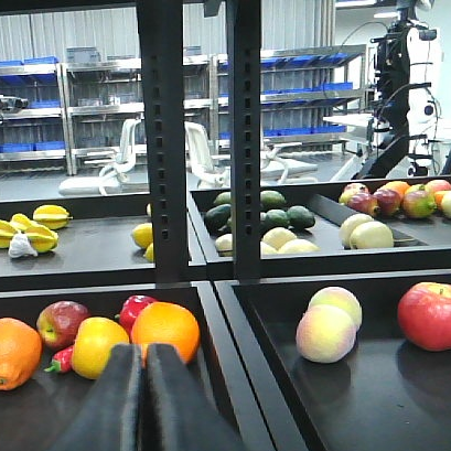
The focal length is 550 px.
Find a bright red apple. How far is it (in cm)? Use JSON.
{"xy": [437, 313], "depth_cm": 71.9}
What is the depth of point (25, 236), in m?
1.29
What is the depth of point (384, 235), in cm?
107.6
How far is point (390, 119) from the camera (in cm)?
244.2
